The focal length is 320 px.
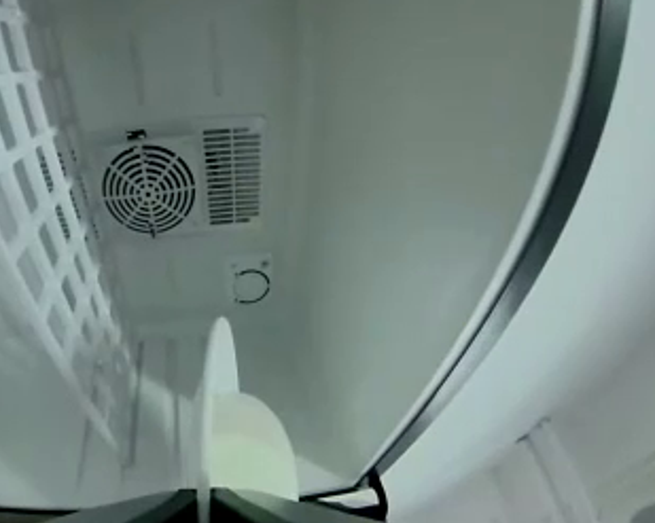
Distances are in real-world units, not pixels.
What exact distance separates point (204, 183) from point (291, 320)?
17.9cm

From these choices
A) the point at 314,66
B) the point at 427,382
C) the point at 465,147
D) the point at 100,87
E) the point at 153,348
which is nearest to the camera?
the point at 465,147

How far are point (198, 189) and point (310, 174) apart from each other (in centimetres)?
9.9

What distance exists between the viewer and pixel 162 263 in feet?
0.929

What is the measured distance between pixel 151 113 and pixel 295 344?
0.260 m

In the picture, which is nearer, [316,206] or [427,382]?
[427,382]

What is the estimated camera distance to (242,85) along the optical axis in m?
0.241

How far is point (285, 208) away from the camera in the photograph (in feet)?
1.011

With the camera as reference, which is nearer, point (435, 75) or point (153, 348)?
point (435, 75)

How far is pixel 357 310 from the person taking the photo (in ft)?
0.782

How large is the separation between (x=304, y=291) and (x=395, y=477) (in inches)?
57.04

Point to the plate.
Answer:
(208, 405)

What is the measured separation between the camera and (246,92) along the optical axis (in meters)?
0.244

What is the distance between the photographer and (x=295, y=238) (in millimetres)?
328

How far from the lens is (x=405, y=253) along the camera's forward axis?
18.5cm

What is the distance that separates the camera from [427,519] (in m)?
2.452

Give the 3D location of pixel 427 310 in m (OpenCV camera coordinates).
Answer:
(0.050, 0.023, 0.168)

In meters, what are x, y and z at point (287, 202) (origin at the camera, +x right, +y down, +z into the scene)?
(-0.035, -0.055, 0.305)
